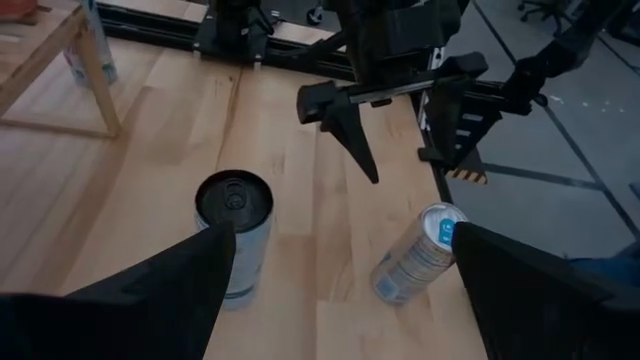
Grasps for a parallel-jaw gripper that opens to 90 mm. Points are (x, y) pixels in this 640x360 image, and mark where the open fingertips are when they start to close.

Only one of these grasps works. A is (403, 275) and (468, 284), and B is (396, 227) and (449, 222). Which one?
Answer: B

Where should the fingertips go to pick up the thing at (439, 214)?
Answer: [[401, 217], [460, 272]]

